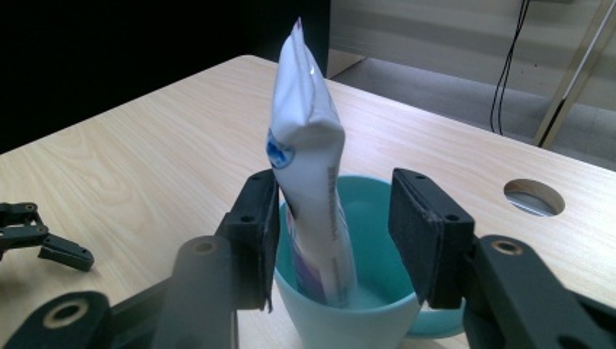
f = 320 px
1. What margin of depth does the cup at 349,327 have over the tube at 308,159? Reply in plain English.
With the tube at 308,159 set to zero depth, the cup at 349,327 sits at 6.5 cm.
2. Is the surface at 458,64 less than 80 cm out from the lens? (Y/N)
N.
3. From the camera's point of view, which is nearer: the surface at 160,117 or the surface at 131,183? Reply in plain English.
Of the surface at 160,117 and the surface at 131,183, the shallower in depth is the surface at 131,183.
